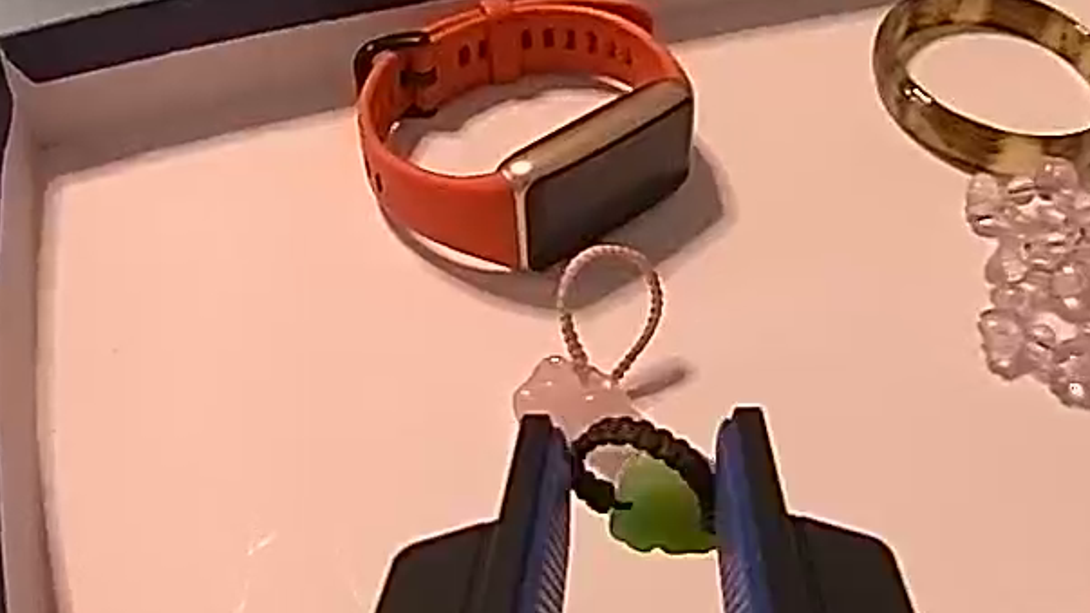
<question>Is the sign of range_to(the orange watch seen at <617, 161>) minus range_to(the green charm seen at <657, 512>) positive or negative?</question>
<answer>Positive.</answer>
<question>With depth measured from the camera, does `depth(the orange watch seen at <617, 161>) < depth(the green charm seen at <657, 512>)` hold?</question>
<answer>No.</answer>
